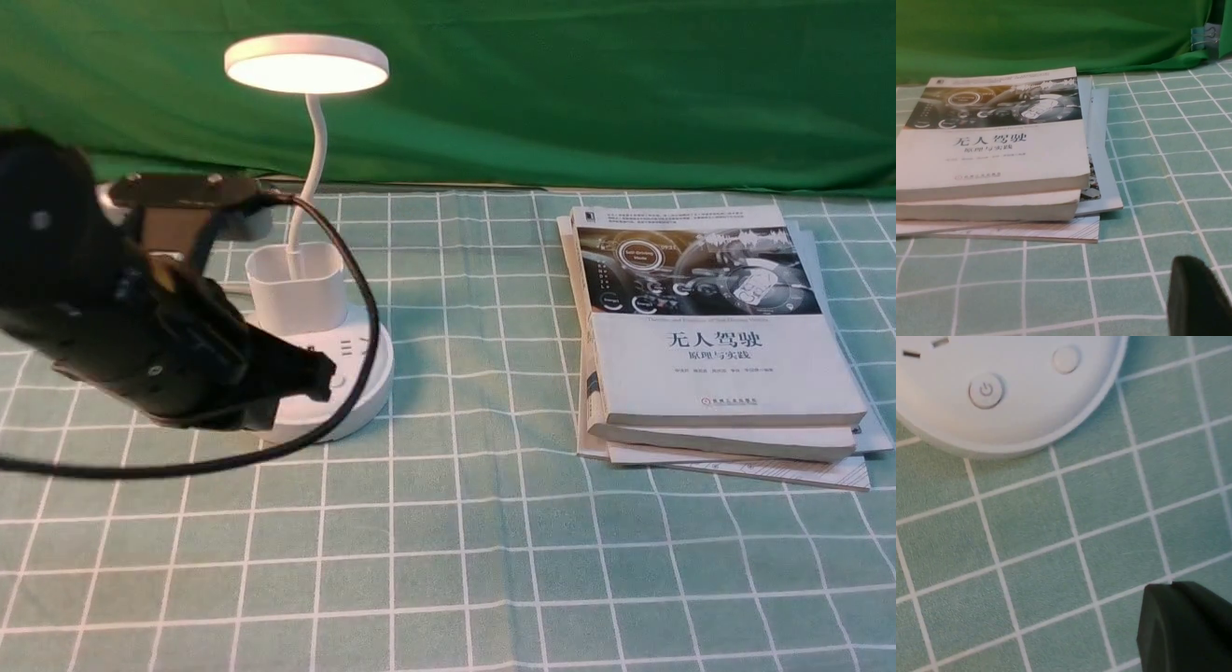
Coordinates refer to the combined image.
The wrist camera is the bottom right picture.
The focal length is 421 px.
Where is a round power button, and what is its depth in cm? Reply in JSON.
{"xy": [986, 390], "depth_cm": 18.8}
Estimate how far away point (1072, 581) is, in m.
0.232
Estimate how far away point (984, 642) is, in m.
0.223
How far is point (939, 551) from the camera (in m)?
0.220
